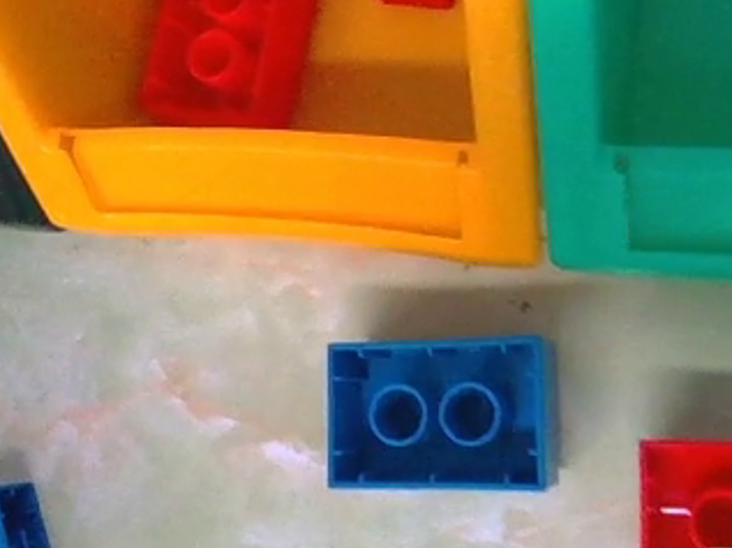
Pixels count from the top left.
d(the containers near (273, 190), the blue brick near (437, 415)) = 6.0 cm.
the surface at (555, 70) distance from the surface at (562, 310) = 7.5 cm.
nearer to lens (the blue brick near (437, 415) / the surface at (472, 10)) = The surface at (472, 10).
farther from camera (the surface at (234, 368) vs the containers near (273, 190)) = The surface at (234, 368).
